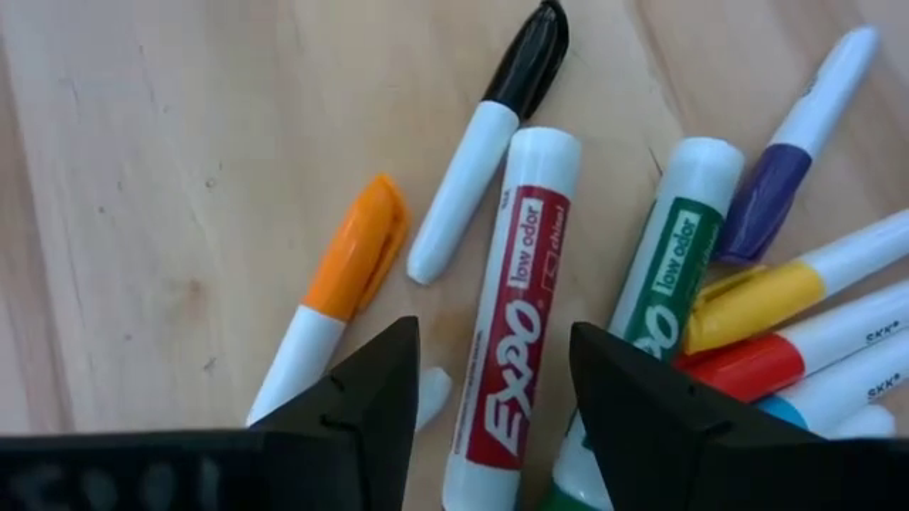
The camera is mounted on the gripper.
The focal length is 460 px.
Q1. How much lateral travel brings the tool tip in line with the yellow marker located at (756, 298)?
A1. Right: 6.5 cm.

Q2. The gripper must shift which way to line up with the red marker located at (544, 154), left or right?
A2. Right.

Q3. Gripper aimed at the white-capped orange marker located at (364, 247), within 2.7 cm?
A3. No.

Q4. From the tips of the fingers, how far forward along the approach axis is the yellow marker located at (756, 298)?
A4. 0.8 cm.

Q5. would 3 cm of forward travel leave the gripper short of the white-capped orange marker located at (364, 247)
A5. No.

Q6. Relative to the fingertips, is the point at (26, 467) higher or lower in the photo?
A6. Lower.

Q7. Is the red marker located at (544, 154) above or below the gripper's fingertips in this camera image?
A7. Above.

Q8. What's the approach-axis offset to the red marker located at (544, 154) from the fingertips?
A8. 1.8 cm.

